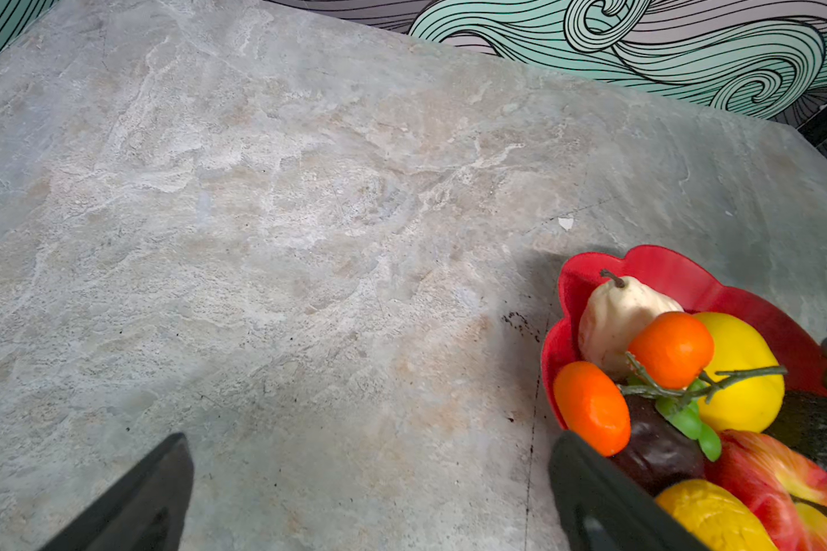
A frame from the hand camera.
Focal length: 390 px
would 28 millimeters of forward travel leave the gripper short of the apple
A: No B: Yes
B
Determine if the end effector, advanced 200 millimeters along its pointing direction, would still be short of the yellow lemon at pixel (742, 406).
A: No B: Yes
A
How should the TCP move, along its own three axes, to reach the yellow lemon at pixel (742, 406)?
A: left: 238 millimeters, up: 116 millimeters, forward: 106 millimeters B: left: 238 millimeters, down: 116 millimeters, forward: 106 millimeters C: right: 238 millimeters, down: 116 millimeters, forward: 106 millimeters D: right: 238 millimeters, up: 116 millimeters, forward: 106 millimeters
C
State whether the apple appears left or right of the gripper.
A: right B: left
A
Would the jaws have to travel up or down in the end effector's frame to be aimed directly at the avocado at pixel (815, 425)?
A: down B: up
A
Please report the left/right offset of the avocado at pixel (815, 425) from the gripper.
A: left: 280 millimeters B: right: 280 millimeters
B
